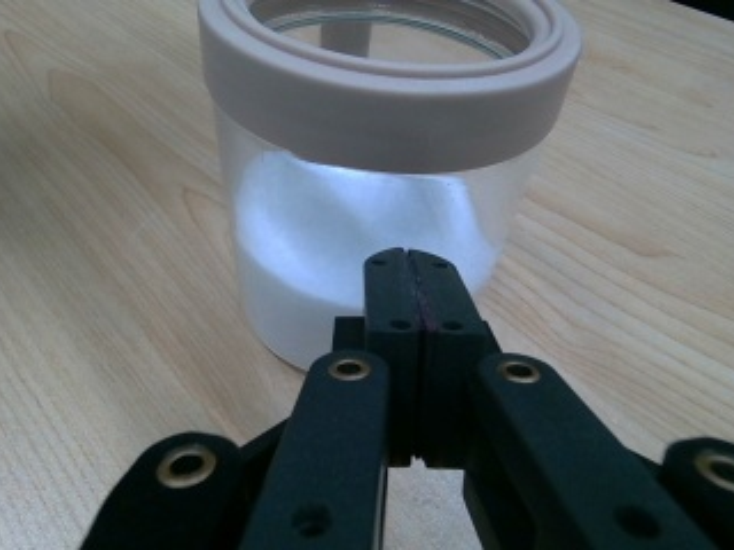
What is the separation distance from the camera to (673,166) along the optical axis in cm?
24.5

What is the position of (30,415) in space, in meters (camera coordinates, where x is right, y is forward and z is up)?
(-0.089, 0.130, -0.037)

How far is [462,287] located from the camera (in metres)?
0.09

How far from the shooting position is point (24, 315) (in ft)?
0.50

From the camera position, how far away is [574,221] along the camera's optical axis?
207mm

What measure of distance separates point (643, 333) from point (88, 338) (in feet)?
0.59

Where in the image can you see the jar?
(384, 195)

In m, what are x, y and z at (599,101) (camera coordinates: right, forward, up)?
(0.133, 0.285, 0.099)

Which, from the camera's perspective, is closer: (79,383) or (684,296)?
(79,383)

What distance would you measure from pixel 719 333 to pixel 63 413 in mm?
208

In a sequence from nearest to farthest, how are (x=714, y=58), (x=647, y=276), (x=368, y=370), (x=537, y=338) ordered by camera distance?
(x=368, y=370) < (x=537, y=338) < (x=647, y=276) < (x=714, y=58)

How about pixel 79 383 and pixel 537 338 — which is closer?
pixel 79 383

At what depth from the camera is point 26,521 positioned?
0.11 m

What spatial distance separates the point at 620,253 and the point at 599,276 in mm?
19

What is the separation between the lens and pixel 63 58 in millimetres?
265

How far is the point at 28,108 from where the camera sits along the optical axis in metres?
0.23

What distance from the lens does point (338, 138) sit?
0.279 ft

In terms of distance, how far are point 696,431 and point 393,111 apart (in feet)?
0.44
